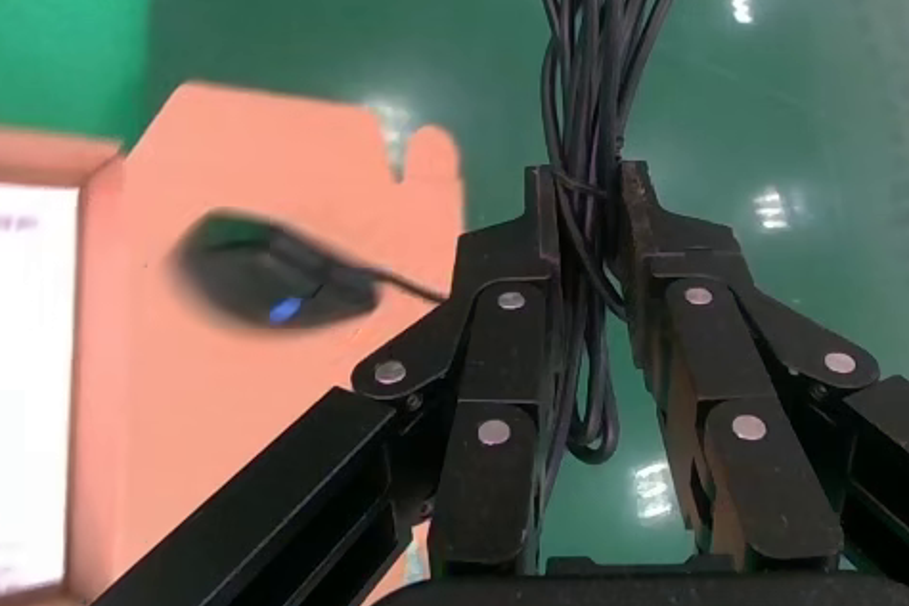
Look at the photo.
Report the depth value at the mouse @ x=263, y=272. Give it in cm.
48.7 centimetres
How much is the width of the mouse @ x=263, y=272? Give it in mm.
58 millimetres
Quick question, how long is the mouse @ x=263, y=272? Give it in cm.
11.2 centimetres
